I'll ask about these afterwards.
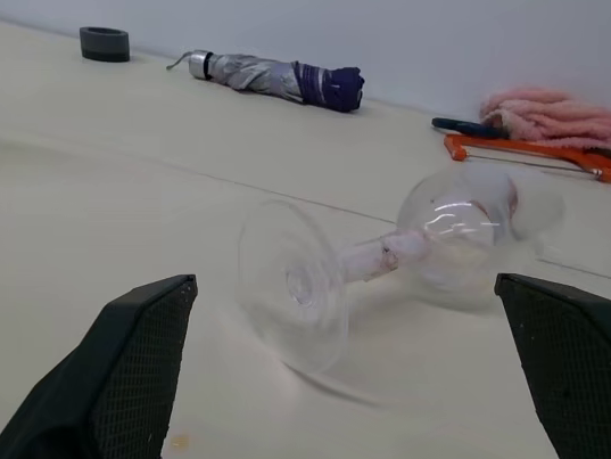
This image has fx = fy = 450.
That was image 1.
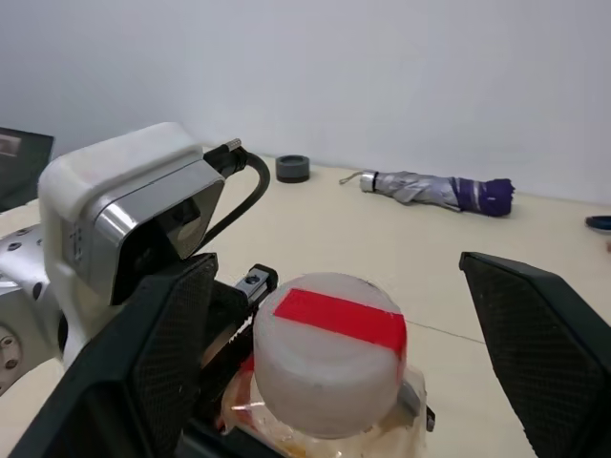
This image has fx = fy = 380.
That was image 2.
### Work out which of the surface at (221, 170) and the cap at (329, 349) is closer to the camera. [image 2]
The cap at (329, 349).

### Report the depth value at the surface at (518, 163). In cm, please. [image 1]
~51.1cm.

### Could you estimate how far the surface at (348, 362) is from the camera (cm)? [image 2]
~9.4cm.

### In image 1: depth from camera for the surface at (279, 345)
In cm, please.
~19.5cm.

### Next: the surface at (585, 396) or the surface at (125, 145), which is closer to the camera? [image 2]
The surface at (585, 396).

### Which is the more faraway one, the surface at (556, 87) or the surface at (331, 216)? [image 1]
The surface at (556, 87).

